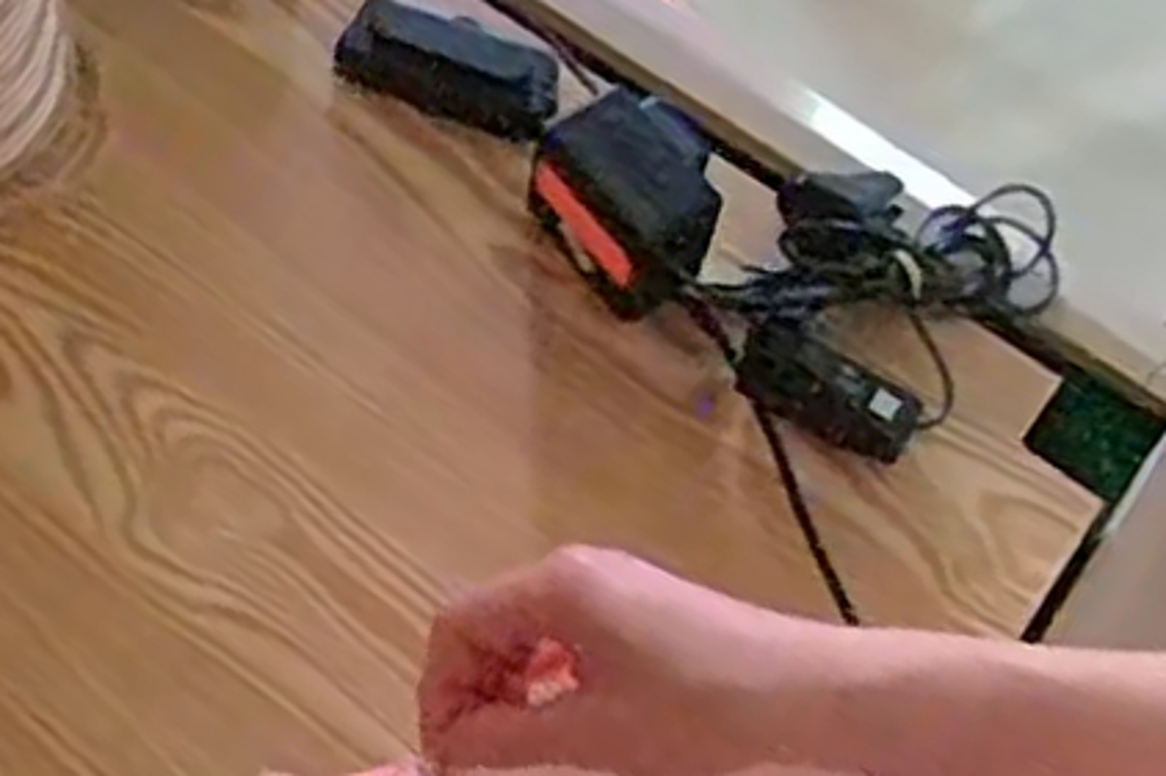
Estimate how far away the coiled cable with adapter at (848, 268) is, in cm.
71.8
